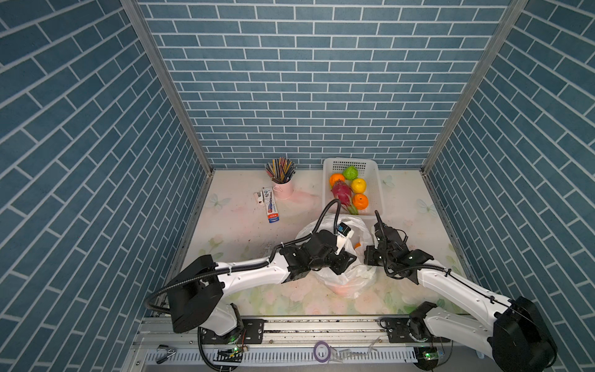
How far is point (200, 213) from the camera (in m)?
1.059
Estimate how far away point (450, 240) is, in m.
0.975
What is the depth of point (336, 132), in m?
1.099
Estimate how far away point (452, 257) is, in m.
0.930
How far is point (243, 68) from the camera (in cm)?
87.1
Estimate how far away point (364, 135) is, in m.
1.106
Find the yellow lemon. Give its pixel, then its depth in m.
(358, 184), 1.080 m
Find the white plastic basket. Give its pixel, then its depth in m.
(368, 169), 1.161 m
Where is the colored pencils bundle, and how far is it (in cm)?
(280, 170), 105.5 cm
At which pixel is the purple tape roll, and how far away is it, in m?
(319, 343), 0.739 m
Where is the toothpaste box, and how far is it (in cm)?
(270, 202), 107.9 cm
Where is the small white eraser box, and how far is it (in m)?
(259, 198), 1.082 m
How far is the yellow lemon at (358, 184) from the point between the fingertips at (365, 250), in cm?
33.1
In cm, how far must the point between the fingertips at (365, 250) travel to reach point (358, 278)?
11.2
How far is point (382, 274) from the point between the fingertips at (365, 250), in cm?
11.8
